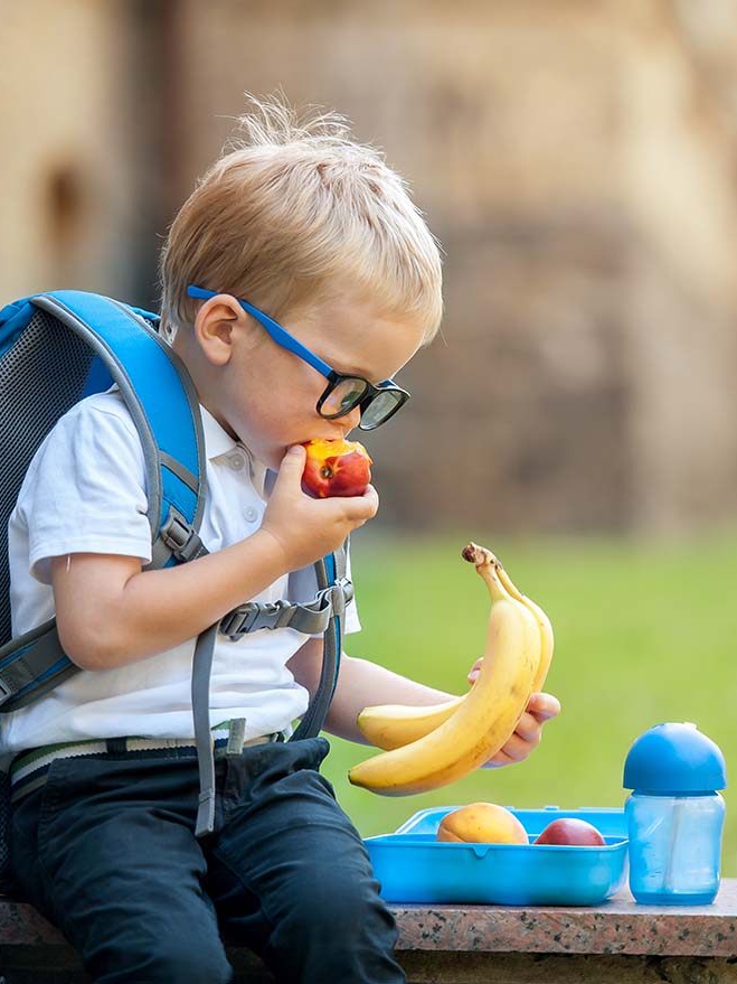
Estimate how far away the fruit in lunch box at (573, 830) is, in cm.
506.2
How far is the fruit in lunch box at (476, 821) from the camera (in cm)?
511.7
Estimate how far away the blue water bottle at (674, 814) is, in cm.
488.7
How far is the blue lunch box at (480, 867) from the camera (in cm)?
489.8
